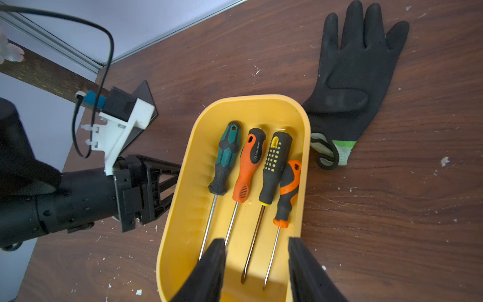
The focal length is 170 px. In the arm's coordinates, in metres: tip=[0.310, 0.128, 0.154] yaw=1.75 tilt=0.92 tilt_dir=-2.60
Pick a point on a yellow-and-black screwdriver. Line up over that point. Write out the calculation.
Yellow-and-black screwdriver: at (280, 145)
Where the gripper would land: (300, 236)
Gap right in the image ≈ -0.010 m
Gap up in the image ≈ 0.104 m
Image right, in the arm's axes = (cos(yaw), sin(yaw)) = (cos(1.75), sin(1.75)) = (-0.178, 0.984)
Image up, in the arm's axes = (-sin(yaw), cos(yaw)) = (-0.984, -0.178)
Move = gap right * image right + gap up * image up = -0.010 * (-0.178, 0.984) + 0.104 * (-0.984, -0.178) = (-0.101, -0.028) m
New position = tip + move = (0.310, 0.128) + (-0.101, -0.028) = (0.209, 0.100) m
Distance to move = sqrt((-0.101)^2 + (-0.028)^2) = 0.105 m
Lined up before the move (within 0.02 m)? 0.105 >= 0.02, so no
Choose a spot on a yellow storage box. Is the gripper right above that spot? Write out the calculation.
Yellow storage box: at (272, 112)
Where the gripper would land: (300, 236)
Gap right in the image ≈ -0.015 m
Gap up in the image ≈ 0.143 m
Image right, in the arm's axes = (cos(yaw), sin(yaw)) = (cos(1.75), sin(1.75)) = (-0.178, 0.984)
Image up, in the arm's axes = (-sin(yaw), cos(yaw)) = (-0.984, -0.178)
Move = gap right * image right + gap up * image up = -0.015 * (-0.178, 0.984) + 0.143 * (-0.984, -0.178) = (-0.138, -0.040) m
New position = tip + move = (0.310, 0.128) + (-0.138, -0.040) = (0.172, 0.088) m
Distance to move = sqrt((-0.138)^2 + (-0.040)^2) = 0.144 m
Lined up (within 0.02 m)? 0.144 >= 0.02, so no
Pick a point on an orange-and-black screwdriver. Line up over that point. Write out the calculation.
Orange-and-black screwdriver: at (290, 177)
Where the gripper would land: (300, 236)
Gap right in the image ≈ -0.001 m
Gap up in the image ≈ 0.064 m
Image right, in the arm's axes = (cos(yaw), sin(yaw)) = (cos(1.75), sin(1.75)) = (-0.178, 0.984)
Image up, in the arm's axes = (-sin(yaw), cos(yaw)) = (-0.984, -0.178)
Move = gap right * image right + gap up * image up = -0.001 * (-0.178, 0.984) + 0.064 * (-0.984, -0.178) = (-0.063, -0.012) m
New position = tip + move = (0.310, 0.128) + (-0.063, -0.012) = (0.247, 0.116) m
Distance to move = sqrt((-0.063)^2 + (-0.012)^2) = 0.064 m
Lined up before the move (within 0.02 m)? 0.064 >= 0.02, so no
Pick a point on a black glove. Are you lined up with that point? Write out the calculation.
Black glove: at (356, 68)
Where the gripper would land: (300, 236)
Gap right in the image ≈ 0.095 m
Gap up in the image ≈ 0.193 m
Image right, in the arm's axes = (cos(yaw), sin(yaw)) = (cos(1.75), sin(1.75)) = (-0.178, 0.984)
Image up, in the arm's axes = (-sin(yaw), cos(yaw)) = (-0.984, -0.178)
Move = gap right * image right + gap up * image up = 0.095 * (-0.178, 0.984) + 0.193 * (-0.984, -0.178) = (-0.207, 0.059) m
New position = tip + move = (0.310, 0.128) + (-0.207, 0.059) = (0.103, 0.187) m
Distance to move = sqrt((-0.207)^2 + 0.059^2) = 0.215 m
Lined up (within 0.02 m)? 0.215 >= 0.02, so no
